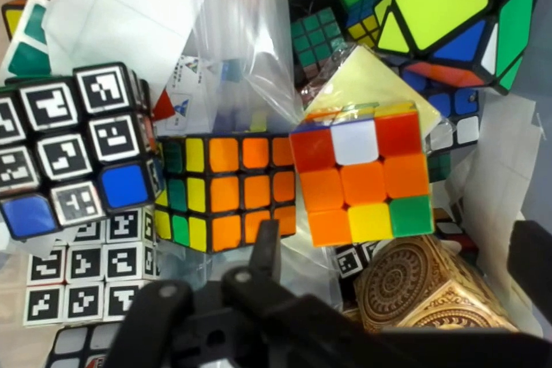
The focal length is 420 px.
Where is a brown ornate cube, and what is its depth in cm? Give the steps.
Pixel: (409, 280)
Edge pixels: (354, 283), (485, 283)
Apparent size = 485 - 354 = 131 px
Physical size ≈ 7.6 cm
Distance = focal length × physical size / apparent size = 420 × 7.6 / 131 = 24.4 cm
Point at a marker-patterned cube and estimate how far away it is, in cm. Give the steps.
Pixel: (57, 147)
Edge pixels: (47, 76), (86, 224)
Apparent size = √((86 - 47)² + (224 - 76)²) = 153 px
Physical size ≈ 5.5 cm
Distance = focal length × physical size / apparent size = 420 × 5.5 / 153 = 15.1 cm
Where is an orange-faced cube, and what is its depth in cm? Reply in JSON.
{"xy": [364, 185], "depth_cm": 18.7}
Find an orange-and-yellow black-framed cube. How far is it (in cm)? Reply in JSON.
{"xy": [232, 187], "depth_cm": 19.4}
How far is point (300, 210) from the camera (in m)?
0.232
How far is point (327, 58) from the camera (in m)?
0.249
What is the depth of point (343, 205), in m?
0.192
